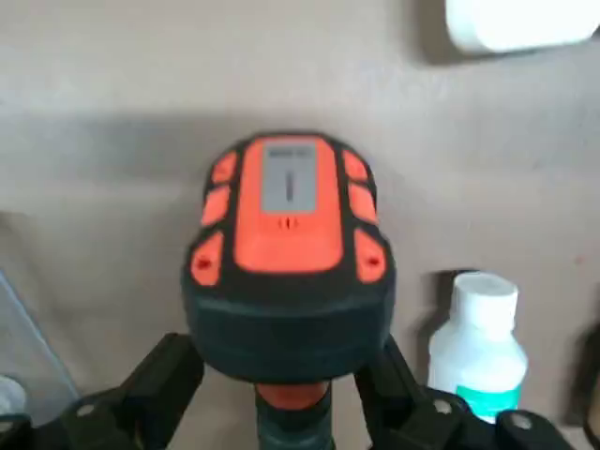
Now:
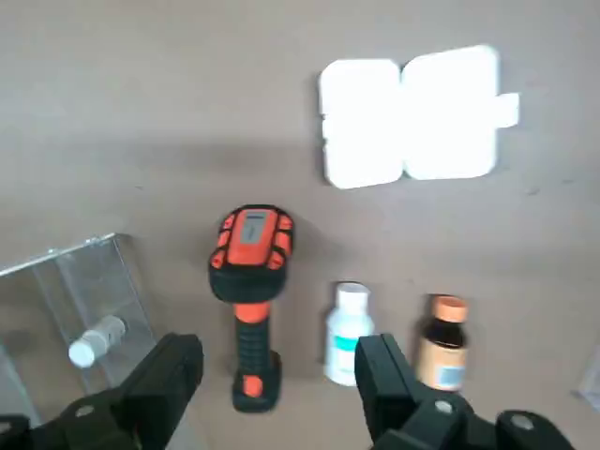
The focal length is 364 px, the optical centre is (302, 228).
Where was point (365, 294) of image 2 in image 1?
[511, 298]
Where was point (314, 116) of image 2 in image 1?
out of view
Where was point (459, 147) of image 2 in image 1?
out of view
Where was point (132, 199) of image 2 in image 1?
out of view
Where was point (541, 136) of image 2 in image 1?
out of view
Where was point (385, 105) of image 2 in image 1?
out of view
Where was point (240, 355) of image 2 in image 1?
out of view
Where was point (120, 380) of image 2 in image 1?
out of view
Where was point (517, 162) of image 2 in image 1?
out of view
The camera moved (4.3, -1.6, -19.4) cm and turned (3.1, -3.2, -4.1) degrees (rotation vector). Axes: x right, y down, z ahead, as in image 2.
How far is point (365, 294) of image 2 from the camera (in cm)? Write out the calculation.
In image 1: (511, 298)
Lens distortion: small
Corrected for the turn = (511, 298) rotated by (-3.1, 3.2, 4.1) degrees = (535, 338)
Disparity in x = 535 - 365 = 170 px
Pixels from centre = 535 - 302 = 233 px
Depth = (focal length × move right - pixels from centre × move ahead) / disparity = (364 × 4.3 - 233 × (-19.4)) / 170 = (1565.2 - (-4520.2)) / 170 = 6085.4 / 170 = 35.8 cm
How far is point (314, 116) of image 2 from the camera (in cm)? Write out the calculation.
In image 1: out of view, so can't triangulate
Depth ≈ 34.3 cm
